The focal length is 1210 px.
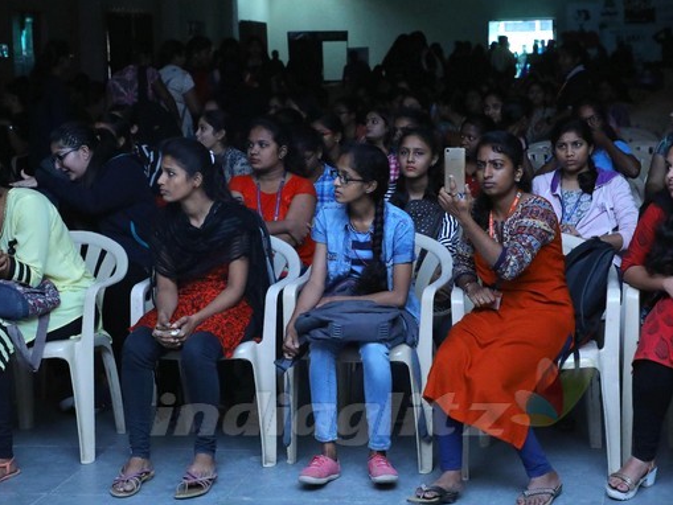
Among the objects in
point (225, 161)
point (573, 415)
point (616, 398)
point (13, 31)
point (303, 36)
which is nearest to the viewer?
point (616, 398)

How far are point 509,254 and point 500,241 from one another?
6.0 inches

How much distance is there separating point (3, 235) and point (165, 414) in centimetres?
90

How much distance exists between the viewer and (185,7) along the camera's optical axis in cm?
1956

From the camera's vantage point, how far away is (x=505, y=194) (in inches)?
144

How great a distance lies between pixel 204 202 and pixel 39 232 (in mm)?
564

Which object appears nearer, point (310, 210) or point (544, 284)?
point (544, 284)

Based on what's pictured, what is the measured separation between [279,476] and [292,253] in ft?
2.65

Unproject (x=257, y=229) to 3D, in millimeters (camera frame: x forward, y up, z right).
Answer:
(3960, 76, -259)

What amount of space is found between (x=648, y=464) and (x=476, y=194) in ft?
3.56

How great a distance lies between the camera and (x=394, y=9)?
24323 millimetres

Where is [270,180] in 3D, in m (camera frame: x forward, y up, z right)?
(4.65, 0.28, -0.25)

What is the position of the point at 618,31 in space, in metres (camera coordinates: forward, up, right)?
(22.92, 4.23, 5.38)

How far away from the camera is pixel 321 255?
13.0ft

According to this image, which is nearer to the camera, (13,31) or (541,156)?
(541,156)

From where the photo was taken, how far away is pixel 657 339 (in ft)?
11.4

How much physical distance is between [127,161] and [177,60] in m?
4.00

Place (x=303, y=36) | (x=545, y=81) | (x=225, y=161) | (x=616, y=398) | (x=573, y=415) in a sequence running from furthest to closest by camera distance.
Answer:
(x=303, y=36) → (x=545, y=81) → (x=225, y=161) → (x=573, y=415) → (x=616, y=398)

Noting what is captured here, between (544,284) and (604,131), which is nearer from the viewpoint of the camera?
(544,284)

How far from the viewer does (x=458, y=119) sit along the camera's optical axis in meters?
8.45

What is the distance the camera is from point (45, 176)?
15.0 feet

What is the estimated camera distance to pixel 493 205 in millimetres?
3698

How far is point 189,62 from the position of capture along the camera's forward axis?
8905 mm
